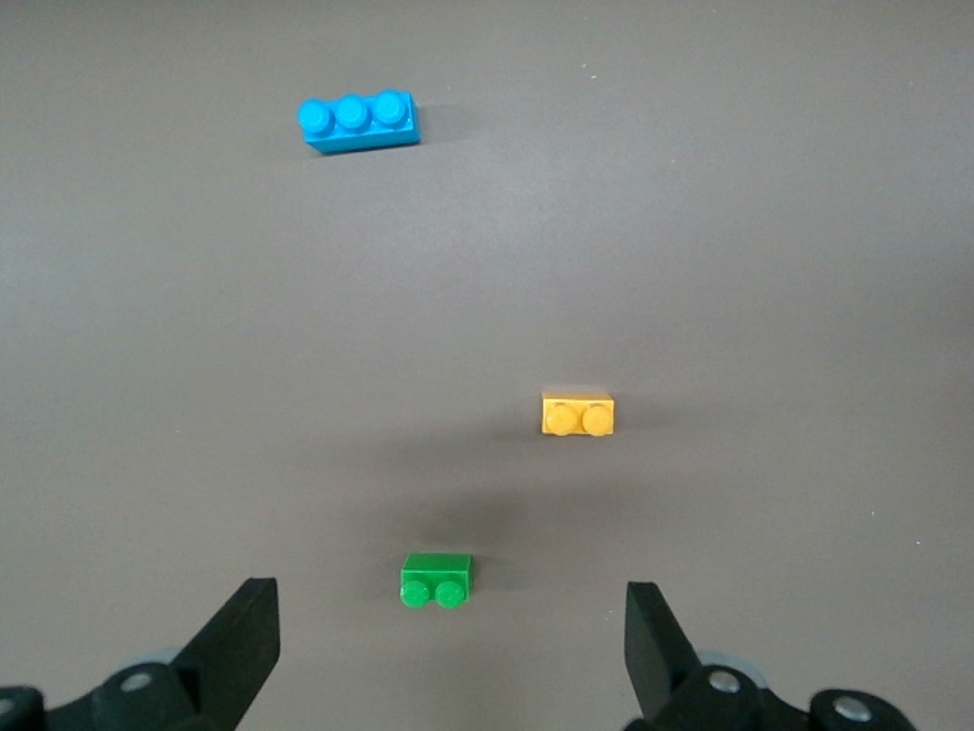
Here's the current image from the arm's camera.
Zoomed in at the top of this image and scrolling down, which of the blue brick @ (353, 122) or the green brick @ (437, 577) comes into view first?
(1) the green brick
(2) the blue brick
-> (2)
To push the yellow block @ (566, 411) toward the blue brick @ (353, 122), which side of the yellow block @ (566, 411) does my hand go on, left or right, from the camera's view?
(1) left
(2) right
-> (2)
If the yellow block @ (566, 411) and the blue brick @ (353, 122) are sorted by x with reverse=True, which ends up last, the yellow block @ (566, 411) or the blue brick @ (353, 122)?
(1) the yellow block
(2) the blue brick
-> (2)
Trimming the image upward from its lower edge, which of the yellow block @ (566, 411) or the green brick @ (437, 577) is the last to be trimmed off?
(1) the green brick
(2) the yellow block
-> (2)
